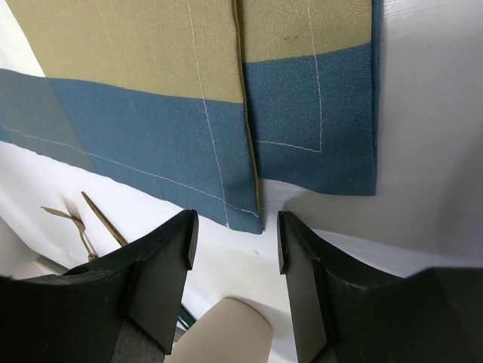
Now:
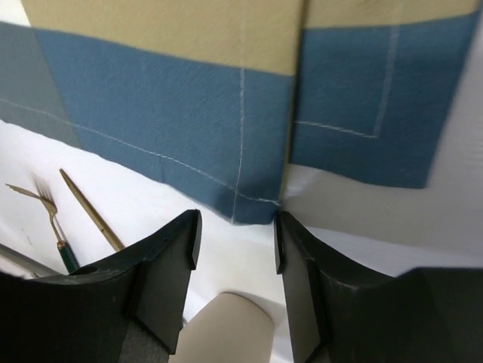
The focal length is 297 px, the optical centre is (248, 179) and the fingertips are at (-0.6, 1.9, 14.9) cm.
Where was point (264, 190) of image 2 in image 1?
[245, 202]
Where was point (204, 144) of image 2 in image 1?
[190, 165]
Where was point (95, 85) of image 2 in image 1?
[99, 119]
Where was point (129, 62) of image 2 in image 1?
[120, 99]
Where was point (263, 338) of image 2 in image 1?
[259, 340]
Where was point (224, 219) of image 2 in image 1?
[219, 227]
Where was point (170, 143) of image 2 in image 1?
[163, 165]
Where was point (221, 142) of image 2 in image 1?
[202, 162]
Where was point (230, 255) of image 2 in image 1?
[227, 262]
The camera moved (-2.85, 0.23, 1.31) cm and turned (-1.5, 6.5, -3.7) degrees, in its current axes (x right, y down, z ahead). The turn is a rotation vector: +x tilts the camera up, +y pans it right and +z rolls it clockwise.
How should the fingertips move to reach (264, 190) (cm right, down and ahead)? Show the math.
In image 1: (245, 202)
Lens distortion: small
Corrected for the turn = (245, 202) rotated by (1.5, -6.5, 3.7) degrees = (210, 193)
Disparity in x = 210 - 264 = -54 px
Pixels from centre = 210 - 248 = -38 px
Depth = (focal length × move right - pixels from centre × move ahead) / disparity = (297 × (-2.85) - (-38) × 1.31) / (-54) = (-846.45 - (-49.78)) / (-54) = -796.67 / (-54) = 14.8 cm
Right of the camera = (x - centre x) × depth / focal length = (264 - 248) × 14.8 / 297 = 0.8 cm
Down from the camera = (y - centre y) × depth / focal length = (190 - 179) × 14.8 / 297 = 0.5 cm
From the fingertips = (right, down, depth) - fingertips = (0.8, 0.5, 14.8) - (-0.6, 1.9, 14.9) = (1.4, -1.4, -0.1) cm
Would the fingertips close on that exact spot? maybe
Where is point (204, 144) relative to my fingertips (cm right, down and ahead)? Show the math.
In image 1: (190, 165)
Lens distortion: small
Corrected for the turn = (190, 165) rotated by (1.5, -6.5, 3.7) degrees = (155, 152)
Disparity in x = 155 - 204 = -49 px
Pixels from centre = 155 - 248 = -93 px
Depth = (focal length × move right - pixels from centre × move ahead) / disparity = (297 × (-2.85) - (-93) × 1.31) / (-49) = (-846.45 - (-121.83)) / (-49) = -724.62 / (-49) = 14.8 cm
Right of the camera = (x - centre x) × depth / focal length = (204 - 248) × 14.8 / 297 = -2.2 cm
Down from the camera = (y - centre y) × depth / focal length = (144 - 179) × 14.8 / 297 = -1.7 cm
From the fingertips = (right, down, depth) - fingertips = (-2.2, -1.7, 14.8) - (-0.6, 1.9, 14.9) = (-1.6, -3.6, -0.1) cm
Would the fingertips close on that exact spot? no
